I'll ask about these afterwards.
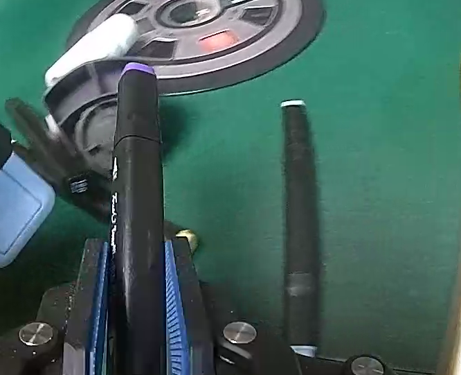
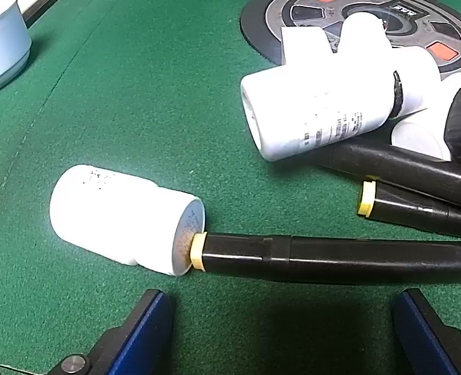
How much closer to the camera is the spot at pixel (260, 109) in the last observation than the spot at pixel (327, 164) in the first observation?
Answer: 4.5 inches
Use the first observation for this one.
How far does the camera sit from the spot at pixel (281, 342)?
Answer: 3.3 inches
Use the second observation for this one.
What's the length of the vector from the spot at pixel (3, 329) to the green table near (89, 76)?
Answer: 7.1 inches
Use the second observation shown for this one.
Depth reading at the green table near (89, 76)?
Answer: 9.2 inches
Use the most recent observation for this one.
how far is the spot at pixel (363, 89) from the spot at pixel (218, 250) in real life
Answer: 3.1 inches
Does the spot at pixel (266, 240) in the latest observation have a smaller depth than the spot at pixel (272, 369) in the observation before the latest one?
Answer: no
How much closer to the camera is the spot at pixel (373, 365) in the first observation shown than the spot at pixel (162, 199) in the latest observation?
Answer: 1.6 inches
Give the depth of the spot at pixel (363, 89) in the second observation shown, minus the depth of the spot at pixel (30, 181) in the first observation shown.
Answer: -1.1 inches
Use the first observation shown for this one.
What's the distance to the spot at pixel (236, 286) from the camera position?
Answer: 7.4 inches
